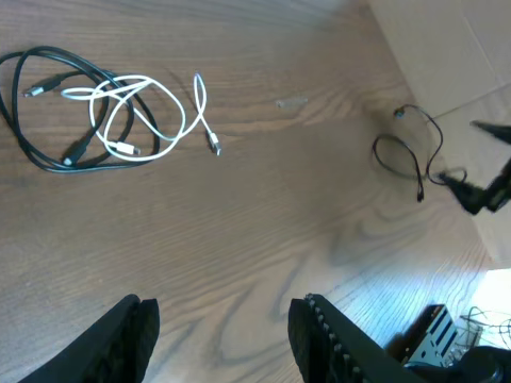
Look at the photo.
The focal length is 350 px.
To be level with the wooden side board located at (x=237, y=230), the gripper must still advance 12 inches.
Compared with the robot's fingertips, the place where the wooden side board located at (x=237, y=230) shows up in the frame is higher.
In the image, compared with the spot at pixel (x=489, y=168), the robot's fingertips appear lower.
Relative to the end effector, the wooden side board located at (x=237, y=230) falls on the right.
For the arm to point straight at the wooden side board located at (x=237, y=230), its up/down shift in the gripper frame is 6 inches down.
